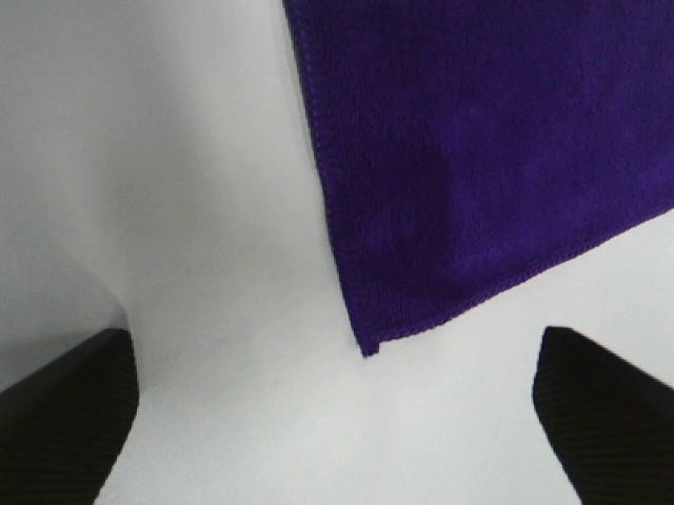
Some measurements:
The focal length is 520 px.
To line the hand up with the towel at (x=492, y=136), how far left or right, and how far up or down?
Options: left: 5 cm, up: 4 cm | right: 5 cm, down: 4 cm | left: 5 cm, down: 4 cm | right: 5 cm, up: 4 cm
right: 5 cm, up: 4 cm
With 6 cm more along my pointing direction, would I still be short of the towel at (x=492, y=136)?
Options: Yes | No
No
